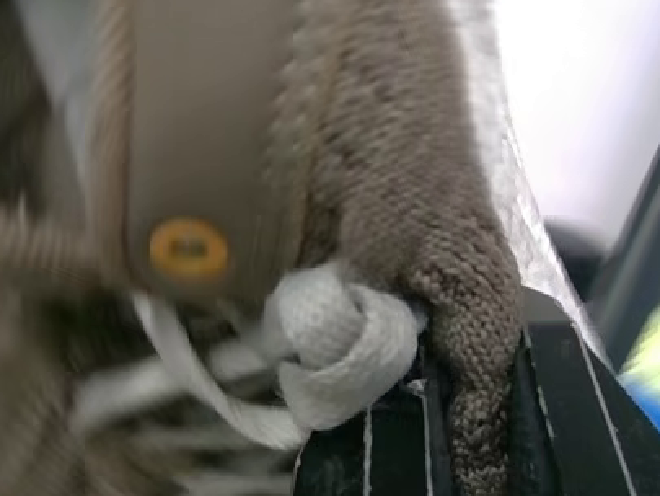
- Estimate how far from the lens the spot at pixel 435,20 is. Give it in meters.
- Roughly 0.068 m
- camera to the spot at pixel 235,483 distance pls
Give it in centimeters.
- Roughly 9.2 cm
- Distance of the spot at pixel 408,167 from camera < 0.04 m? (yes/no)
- No
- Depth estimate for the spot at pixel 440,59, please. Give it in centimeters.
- Roughly 6.8 cm
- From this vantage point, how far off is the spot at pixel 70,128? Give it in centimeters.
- Roughly 7.6 cm
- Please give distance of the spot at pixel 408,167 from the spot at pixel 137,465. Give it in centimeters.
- Roughly 5.9 cm
